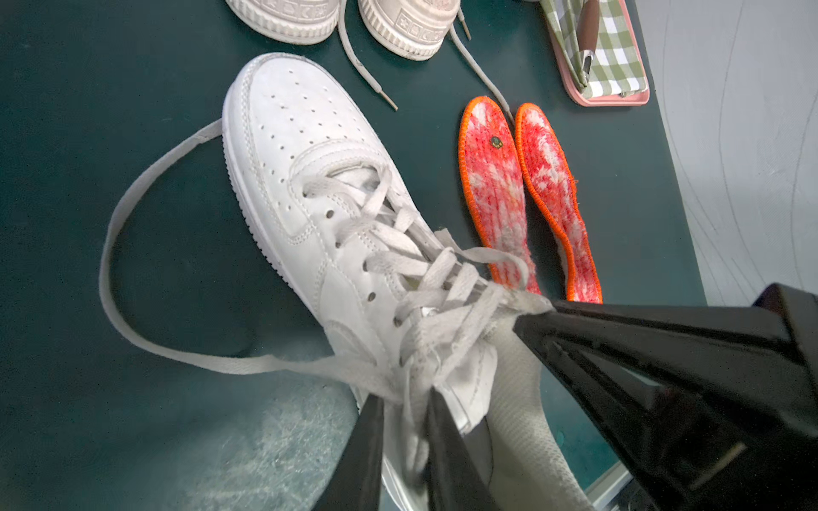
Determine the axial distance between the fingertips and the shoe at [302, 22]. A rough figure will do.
16 cm
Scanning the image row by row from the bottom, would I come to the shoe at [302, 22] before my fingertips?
no
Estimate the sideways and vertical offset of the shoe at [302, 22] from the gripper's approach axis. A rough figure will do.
7 cm left, then 13 cm up
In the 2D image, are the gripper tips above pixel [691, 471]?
yes
